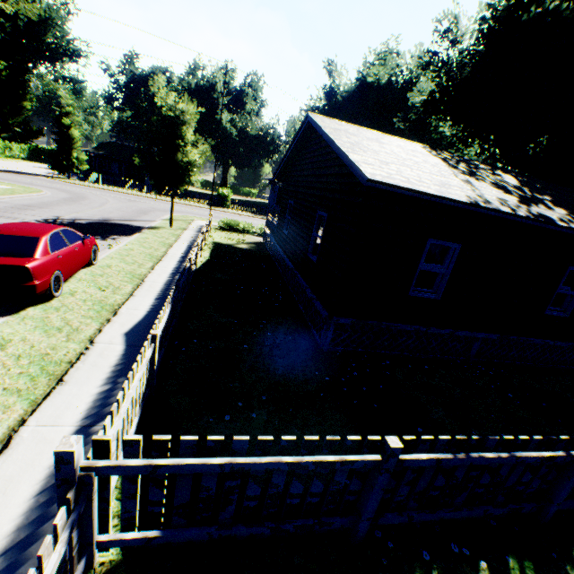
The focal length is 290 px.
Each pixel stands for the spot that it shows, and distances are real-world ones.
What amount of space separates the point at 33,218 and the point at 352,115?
227 ft

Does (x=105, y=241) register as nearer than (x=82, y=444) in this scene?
No

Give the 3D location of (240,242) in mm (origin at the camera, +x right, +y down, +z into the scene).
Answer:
(-3184, -3060, 19781)

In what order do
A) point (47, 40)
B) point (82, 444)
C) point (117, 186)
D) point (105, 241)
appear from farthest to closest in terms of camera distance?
point (47, 40)
point (117, 186)
point (105, 241)
point (82, 444)

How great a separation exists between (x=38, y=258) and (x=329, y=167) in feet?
27.3

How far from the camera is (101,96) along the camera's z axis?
6344cm

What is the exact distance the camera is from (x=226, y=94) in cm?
5134

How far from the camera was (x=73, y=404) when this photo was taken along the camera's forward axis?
4605 mm

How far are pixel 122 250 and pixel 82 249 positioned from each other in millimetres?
3584

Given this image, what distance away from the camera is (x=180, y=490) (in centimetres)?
289

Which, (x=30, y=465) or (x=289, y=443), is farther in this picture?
(x=30, y=465)

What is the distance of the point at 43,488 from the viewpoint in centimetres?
341

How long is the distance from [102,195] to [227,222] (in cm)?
1375

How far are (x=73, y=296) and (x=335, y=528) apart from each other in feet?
27.0

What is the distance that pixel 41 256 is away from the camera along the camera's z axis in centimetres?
703

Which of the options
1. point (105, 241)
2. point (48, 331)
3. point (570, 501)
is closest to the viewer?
point (570, 501)

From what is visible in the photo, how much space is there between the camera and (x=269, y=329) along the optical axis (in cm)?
858

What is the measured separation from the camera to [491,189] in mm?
7641

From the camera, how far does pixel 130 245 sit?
44.3 ft

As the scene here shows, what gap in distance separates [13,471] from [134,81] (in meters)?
76.1

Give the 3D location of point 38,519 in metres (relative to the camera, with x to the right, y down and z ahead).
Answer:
(-2.71, 2.53, 3.12)

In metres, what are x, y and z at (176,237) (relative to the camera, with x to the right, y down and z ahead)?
(-6.54, -2.94, 16.94)
